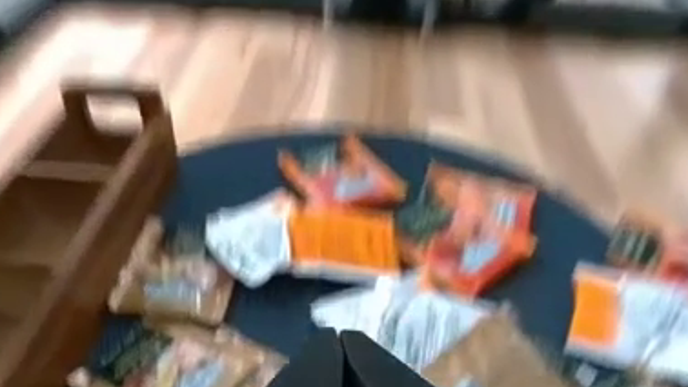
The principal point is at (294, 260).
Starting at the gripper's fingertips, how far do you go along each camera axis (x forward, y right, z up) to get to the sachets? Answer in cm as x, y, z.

25.3, 2.0, 3.0

